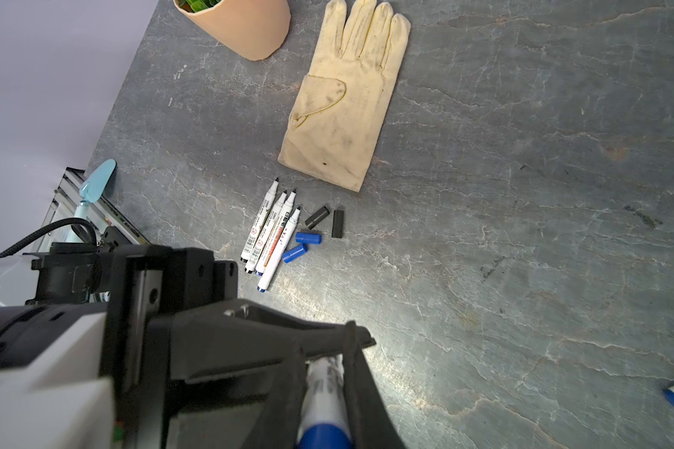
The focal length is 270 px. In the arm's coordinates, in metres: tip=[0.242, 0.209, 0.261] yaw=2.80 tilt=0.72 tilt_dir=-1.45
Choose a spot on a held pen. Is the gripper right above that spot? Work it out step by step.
Held pen: pixel (323, 385)
Spot straight below the gripper: (334, 338)
Gap right in the picture ~ 0.008 m, after correcting for the viewing angle (in raw pixels, the point is left of the landing spot)
Gap up in the picture ~ -0.001 m
Picture right, in the arm's axes = (cos(yaw), sin(yaw)) = (cos(2.80), sin(2.80)) = (-0.942, 0.335)
Picture up, in the arm's axes = (-sin(yaw), cos(yaw)) = (-0.335, -0.942)
Move = gap right * picture right + gap up * picture up = 0.008 * (-0.942, 0.335) + (-0.001) * (-0.335, -0.942) = (-0.007, 0.004) m
Target = tip + move = (0.242, 0.209) + (-0.007, 0.004) = (0.235, 0.213) m
Distance to move = sqrt((-0.007)**2 + 0.004**2) = 0.008 m
Lined up (within 0.02 m)? 0.008 < 0.02, so yes
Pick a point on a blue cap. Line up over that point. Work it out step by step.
Blue cap: pixel (323, 433)
Spot straight below the gripper: (334, 338)
Gap right in the picture ~ 0.013 m, after correcting for the viewing angle (in raw pixels, the point is left of the landing spot)
Gap up in the picture ~ -0.004 m
Picture right, in the arm's axes = (cos(yaw), sin(yaw)) = (cos(2.80), sin(2.80)) = (-0.942, 0.335)
Picture up, in the arm's axes = (-sin(yaw), cos(yaw)) = (-0.335, -0.942)
Move = gap right * picture right + gap up * picture up = 0.013 * (-0.942, 0.335) + (-0.004) * (-0.335, -0.942) = (-0.011, 0.008) m
Target = tip + move = (0.242, 0.209) + (-0.011, 0.008) = (0.231, 0.217) m
Distance to move = sqrt((-0.011)**2 + 0.008**2) = 0.014 m
Lined up before the move (within 0.02 m)? 0.014 < 0.02, so yes
